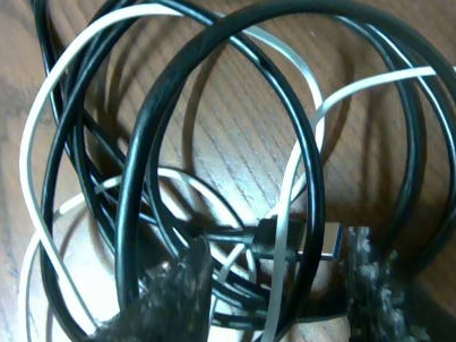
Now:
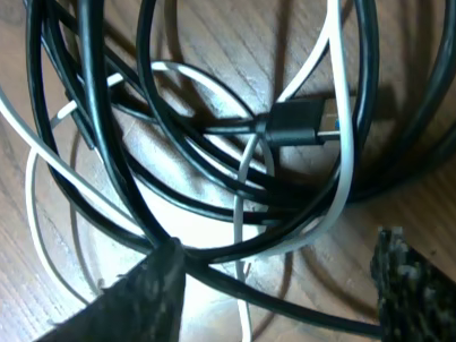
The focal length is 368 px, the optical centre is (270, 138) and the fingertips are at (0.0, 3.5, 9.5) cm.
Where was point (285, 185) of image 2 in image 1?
[262, 291]
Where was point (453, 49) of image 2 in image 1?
[411, 190]
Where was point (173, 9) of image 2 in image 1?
[191, 129]
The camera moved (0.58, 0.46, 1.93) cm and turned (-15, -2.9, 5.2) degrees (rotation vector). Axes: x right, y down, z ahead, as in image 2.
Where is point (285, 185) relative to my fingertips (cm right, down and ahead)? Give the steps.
In image 1: (262, 291)
Lens distortion: small
Corrected for the turn = (262, 291) rotated by (15, 2.9, -5.2) degrees = (289, 186)
Disparity in x = 289 − 285 = 4 px, too small to triangulate
Estimated depth ≈ 12.3 cm
Right of the camera = (x − centre x) × depth ÷ focal length = (285 − 270) × 12.3 ÷ 368 = 0.5 cm
Down from the camera = (y − centre y) × depth ÷ focal length = (185 − 138) × 12.3 ÷ 368 = 1.6 cm
Offset = (right, down, depth) − fingertips = (0.5, 1.6, 12.3) − (0.0, 3.5, 9.5) = (0.5, -1.9, 2.8) cm
Between the fingers? no
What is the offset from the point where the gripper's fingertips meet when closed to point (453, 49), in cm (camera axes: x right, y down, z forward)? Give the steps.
In image 1: (411, 190)
Lens distortion: small
Corrected for the turn = (411, 190) rotated by (15, 2.9, -5.2) degrees = (433, 79)
Disparity in y = 79 − 49 = 30 px
Pixels from centre = 79 − 138 = -59 px
Depth = (focal length × move down − pixels from centre × move ahead) ÷ disparity = (368 × 0.46 − (-59) × 1.93) ÷ 30 = (169.28 − (-113.87)) ÷ 30 = 283.15 ÷ 30 = 9.4 cm
Right of the camera = (x − centre x) × depth ÷ focal length = (453 − 270) × 9.4 ÷ 368 = 4.7 cm
Down from the camera = (y − centre y) × depth ÷ focal length = (49 − 138) × 9.4 ÷ 368 = -2.3 cm
Offset = (right, down, depth) − fingertips = (4.7, -2.3, 9.4) − (0.0, 3.5, 9.5) = (4.7, -5.8, -0.1) cm
Between the fingers? no
